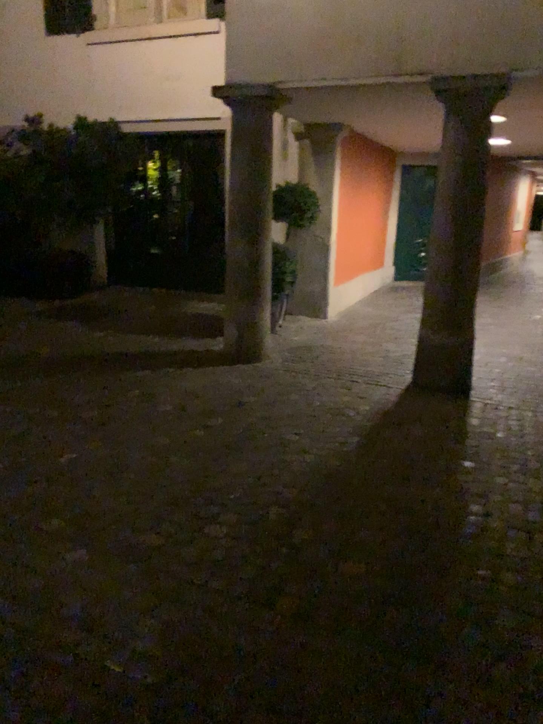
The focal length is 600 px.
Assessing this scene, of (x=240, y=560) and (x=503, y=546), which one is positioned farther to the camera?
(x=503, y=546)

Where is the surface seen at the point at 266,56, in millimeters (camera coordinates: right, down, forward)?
(-34, -2276, 4562)

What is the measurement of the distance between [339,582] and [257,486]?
0.84 meters

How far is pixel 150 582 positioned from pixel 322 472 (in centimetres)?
122

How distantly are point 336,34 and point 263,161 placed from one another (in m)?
1.18

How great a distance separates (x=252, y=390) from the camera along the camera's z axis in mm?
4398

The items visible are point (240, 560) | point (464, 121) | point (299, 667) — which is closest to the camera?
point (299, 667)

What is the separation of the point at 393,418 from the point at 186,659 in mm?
2444

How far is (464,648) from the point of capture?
6.54 ft

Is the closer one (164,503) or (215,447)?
(164,503)

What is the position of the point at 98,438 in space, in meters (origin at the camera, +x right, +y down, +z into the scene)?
(-0.99, 0.49, 3.45)

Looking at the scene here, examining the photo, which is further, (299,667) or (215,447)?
(215,447)

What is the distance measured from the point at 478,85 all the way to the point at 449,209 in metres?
0.84

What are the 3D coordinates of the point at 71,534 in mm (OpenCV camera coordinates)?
(-843, 762, 2518)

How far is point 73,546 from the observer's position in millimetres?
2439

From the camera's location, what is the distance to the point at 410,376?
4828 mm

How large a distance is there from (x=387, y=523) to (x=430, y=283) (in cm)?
234

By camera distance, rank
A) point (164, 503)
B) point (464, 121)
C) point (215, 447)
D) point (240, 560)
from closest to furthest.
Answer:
point (240, 560) → point (164, 503) → point (215, 447) → point (464, 121)

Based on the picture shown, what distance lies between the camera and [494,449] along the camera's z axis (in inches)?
141

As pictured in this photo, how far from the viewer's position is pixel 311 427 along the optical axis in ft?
12.4

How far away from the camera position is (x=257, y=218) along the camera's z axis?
496cm

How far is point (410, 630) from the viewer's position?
81.1 inches

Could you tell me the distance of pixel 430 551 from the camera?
2.51m
